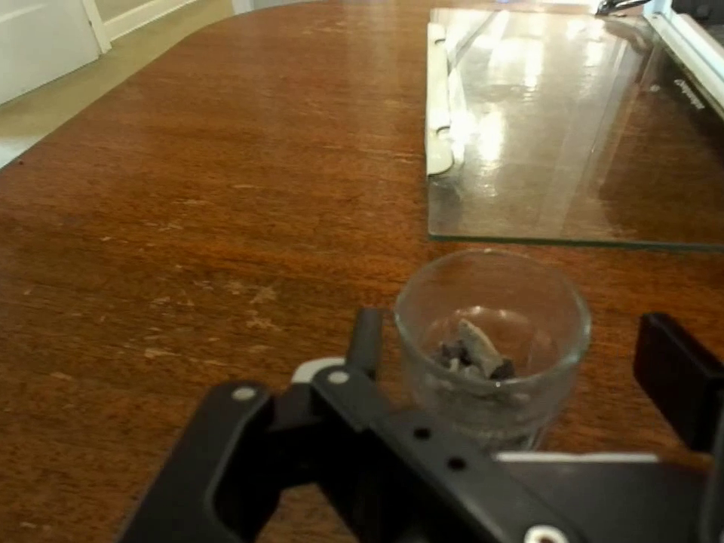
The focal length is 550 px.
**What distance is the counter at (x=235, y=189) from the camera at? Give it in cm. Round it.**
About 32 centimeters

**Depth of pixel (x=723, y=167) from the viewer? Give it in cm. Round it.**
About 29 centimeters

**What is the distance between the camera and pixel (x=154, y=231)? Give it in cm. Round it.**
About 29 centimeters

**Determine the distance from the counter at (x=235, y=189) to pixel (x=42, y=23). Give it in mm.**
About 2616 millimeters

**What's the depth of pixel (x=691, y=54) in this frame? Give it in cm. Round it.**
About 34 centimeters

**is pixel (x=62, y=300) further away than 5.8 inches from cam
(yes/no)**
Yes

